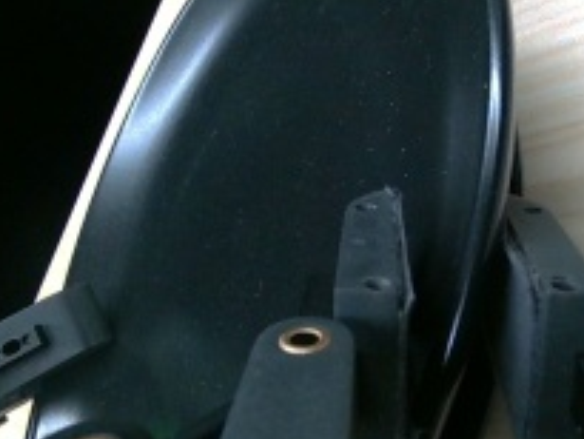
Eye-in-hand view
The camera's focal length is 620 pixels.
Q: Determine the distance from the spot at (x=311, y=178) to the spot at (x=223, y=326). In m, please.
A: approximately 0.053 m
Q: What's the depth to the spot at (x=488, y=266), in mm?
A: approximately 84 mm
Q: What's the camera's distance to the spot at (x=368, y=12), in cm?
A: approximately 17.2 cm
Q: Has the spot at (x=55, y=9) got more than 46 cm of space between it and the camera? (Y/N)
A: Y
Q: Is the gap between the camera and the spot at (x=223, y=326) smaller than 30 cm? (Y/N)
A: Y
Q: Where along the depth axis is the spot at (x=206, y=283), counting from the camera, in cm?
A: approximately 20.8 cm
